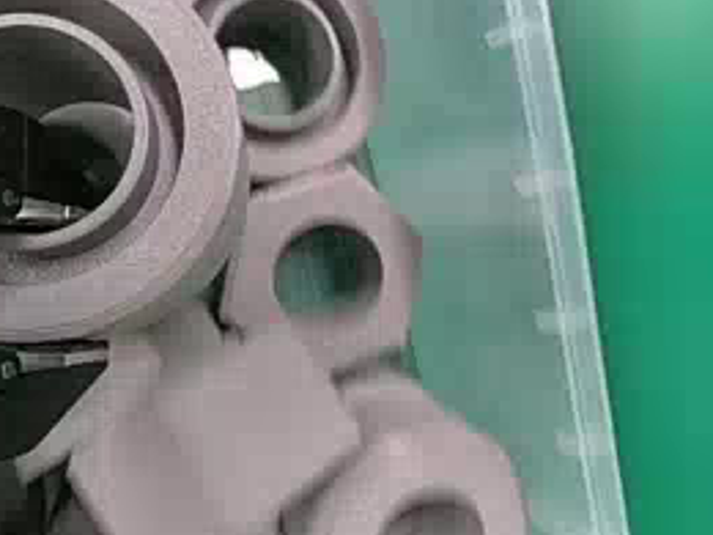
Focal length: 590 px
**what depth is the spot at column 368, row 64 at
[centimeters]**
25.3 cm

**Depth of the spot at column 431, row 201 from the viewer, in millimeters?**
262 mm

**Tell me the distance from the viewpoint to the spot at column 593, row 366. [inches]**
8.0 in

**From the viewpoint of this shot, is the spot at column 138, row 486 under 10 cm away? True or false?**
false

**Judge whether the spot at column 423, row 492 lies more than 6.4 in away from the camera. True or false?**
true

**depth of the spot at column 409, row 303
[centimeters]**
27.2 cm

